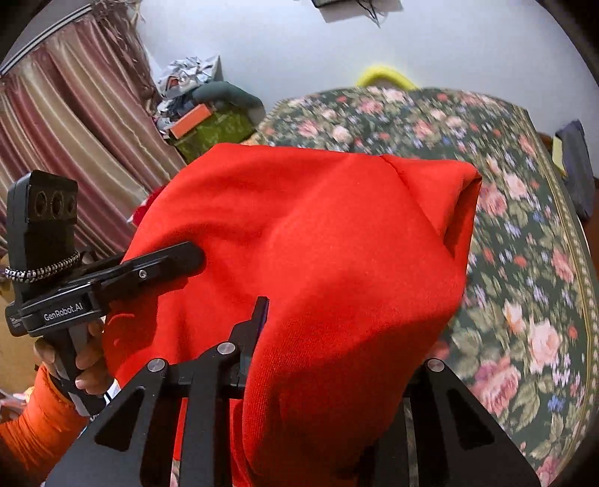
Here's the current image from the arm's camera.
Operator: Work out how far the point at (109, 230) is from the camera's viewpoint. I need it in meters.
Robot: 1.279 meters
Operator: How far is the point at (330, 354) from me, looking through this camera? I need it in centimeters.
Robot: 6.6 centimeters
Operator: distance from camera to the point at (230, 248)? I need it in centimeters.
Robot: 15.4 centimeters
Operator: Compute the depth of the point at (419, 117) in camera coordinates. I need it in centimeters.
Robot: 37.7 centimeters
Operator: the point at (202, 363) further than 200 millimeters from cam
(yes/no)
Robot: No
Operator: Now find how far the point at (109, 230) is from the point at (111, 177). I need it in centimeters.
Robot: 38.6 centimeters
